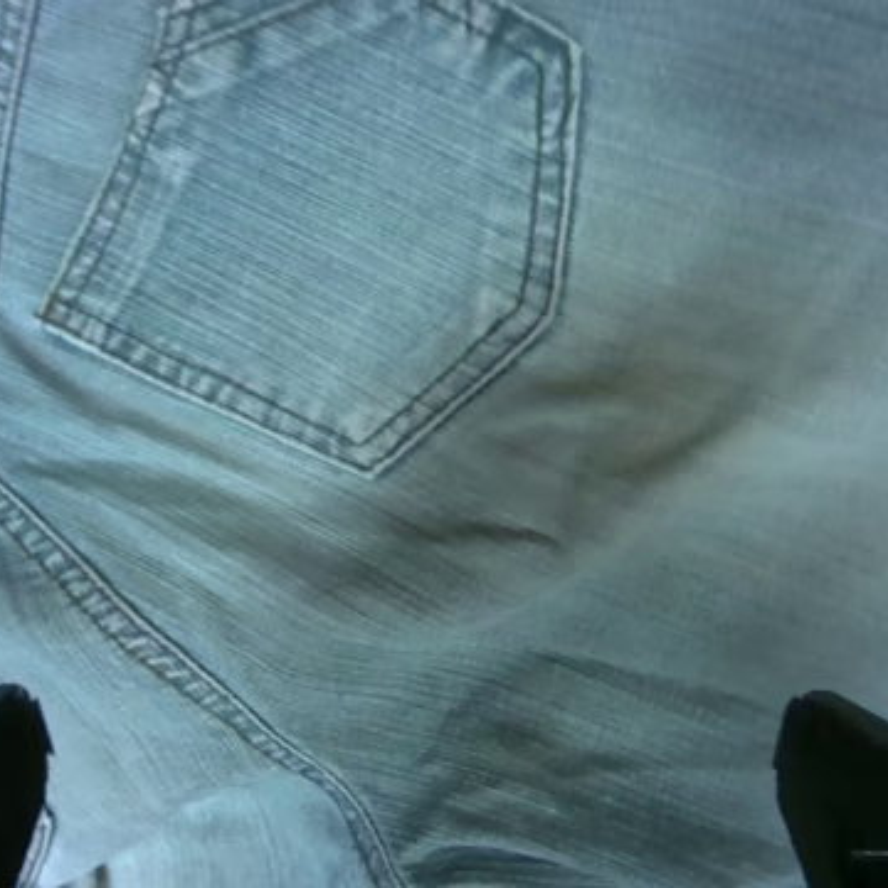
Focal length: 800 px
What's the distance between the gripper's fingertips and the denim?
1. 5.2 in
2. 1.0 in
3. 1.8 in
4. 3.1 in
1. 5.2 in
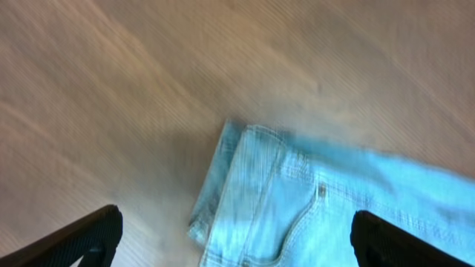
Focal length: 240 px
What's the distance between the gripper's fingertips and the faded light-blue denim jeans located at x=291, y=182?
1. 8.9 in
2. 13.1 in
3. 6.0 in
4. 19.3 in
1. 8.9 in
